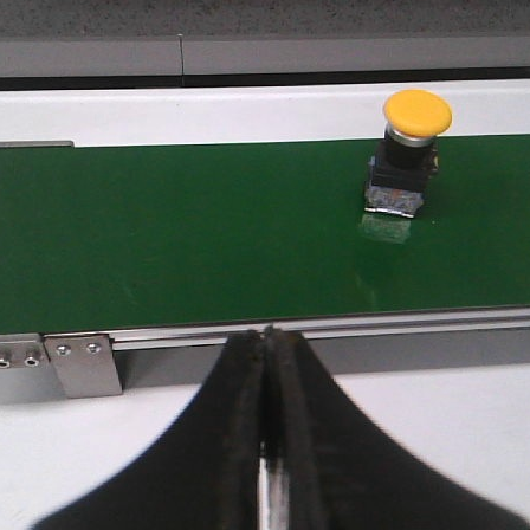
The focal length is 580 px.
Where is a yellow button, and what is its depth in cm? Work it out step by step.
Pixel: (417, 111)
Edge pixels: (385, 113), (451, 113)
Size in pixels = 451 - 385 = 66 px
Physical size: about 3.9 cm
Depth = focal length * physical size / size in pixels = 580 * 3.9 / 66 = 34.3 cm
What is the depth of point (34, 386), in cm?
36.7
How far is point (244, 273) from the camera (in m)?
0.346
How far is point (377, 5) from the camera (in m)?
0.532
